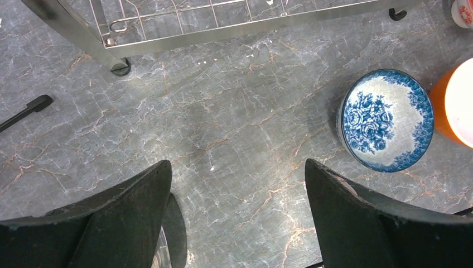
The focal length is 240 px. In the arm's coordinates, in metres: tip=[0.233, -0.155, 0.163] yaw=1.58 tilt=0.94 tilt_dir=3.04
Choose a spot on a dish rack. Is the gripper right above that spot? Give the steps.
Dish rack: at (188, 19)
Going straight down, the gripper lands at: (221, 155)
Gap right in the picture ≈ -0.040 m
Gap up in the picture ≈ 0.168 m
Picture right, in the arm's axes = (cos(yaw), sin(yaw)) = (cos(1.58), sin(1.58)) = (-0.009, 1.000)
Picture up, in the arm's axes = (-sin(yaw), cos(yaw)) = (-1.000, -0.009)
Move = gap right * picture right + gap up * picture up = -0.040 * (-0.009, 1.000) + 0.168 * (-1.000, -0.009) = (-0.168, -0.042) m
New position = tip + move = (0.233, -0.155) + (-0.168, -0.042) = (0.065, -0.197) m
Length of the move = sqrt((-0.168)^2 + (-0.042)^2) = 0.173 m
Lined up (within 0.02 m)? 0.173 >= 0.02, so no
